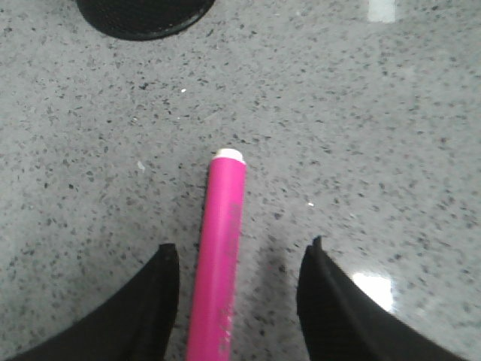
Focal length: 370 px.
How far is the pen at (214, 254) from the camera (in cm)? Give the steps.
Real size ≈ 1.5 cm
Endpoints: (198, 253), (237, 257)
Size in the image = √((237 - 198)² + (257 - 253)²) = 39 px
Depth = focal length · real size / size in the image = 370 · 1.5 / 39 = 14.2 cm
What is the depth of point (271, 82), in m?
0.182
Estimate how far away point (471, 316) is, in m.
0.141
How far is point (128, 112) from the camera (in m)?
0.181
